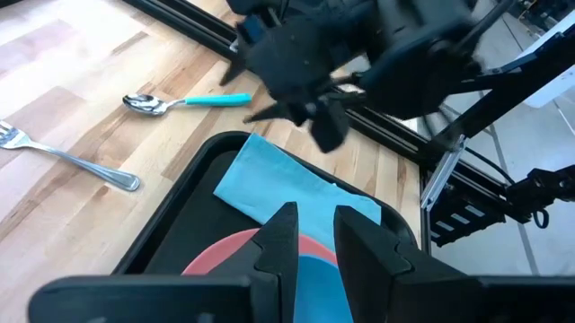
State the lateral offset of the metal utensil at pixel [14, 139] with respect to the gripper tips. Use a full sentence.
The lateral shift required before the jaws line up with the metal utensil at pixel [14, 139] is 31.4 cm to the left.
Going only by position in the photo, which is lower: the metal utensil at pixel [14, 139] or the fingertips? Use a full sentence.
The fingertips are lower in the photo.
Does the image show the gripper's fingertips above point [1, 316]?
Yes.
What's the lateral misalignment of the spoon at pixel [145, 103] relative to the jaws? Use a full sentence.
For the fingers to line up with the spoon, the hand should shift 20.8 cm to the left.
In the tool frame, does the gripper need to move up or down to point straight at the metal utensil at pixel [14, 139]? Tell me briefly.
It's down in the gripper's frame.
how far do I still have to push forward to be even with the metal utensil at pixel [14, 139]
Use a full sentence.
The metal utensil at pixel [14, 139] lies ahead of the gripper tips, along the gripper axis, by 21.0 cm.
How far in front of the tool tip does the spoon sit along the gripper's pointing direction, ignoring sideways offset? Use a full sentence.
Only counting the approach direction, the spoon is forward of the fingertip plane by 30.1 cm.
